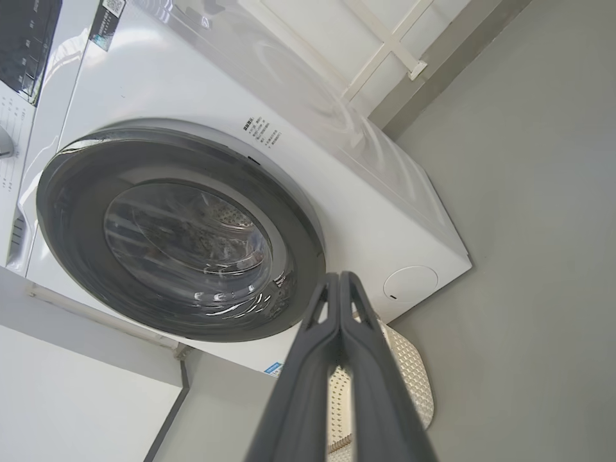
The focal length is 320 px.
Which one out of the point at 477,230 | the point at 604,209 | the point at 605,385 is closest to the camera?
the point at 605,385

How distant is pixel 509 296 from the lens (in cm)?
50.3

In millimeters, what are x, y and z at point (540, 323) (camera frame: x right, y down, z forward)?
(341, 137, 441)

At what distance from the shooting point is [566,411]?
14.40 inches

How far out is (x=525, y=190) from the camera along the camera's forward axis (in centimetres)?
56.7

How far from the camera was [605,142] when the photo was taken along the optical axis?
18.85 inches

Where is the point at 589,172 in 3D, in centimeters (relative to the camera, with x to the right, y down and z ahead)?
(46.0, -9.5, 48.1)

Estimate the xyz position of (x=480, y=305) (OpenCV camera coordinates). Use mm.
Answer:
(302, 132, 539)

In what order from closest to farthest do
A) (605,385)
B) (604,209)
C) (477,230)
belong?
(605,385), (604,209), (477,230)

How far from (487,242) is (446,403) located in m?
0.299

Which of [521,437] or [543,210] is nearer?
[521,437]

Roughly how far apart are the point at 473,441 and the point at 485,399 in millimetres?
61

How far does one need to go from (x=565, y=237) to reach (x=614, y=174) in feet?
0.398

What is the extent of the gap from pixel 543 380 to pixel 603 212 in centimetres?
26.4

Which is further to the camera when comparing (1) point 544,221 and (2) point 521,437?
(1) point 544,221

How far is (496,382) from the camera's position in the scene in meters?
0.454

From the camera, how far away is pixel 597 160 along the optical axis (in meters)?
0.478

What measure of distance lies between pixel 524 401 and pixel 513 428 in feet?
0.130

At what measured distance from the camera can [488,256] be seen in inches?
22.47

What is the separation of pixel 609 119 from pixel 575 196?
0.150 m

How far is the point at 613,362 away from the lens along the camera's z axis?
349mm

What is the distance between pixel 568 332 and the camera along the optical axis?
40.6cm

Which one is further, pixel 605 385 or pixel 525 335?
pixel 525 335
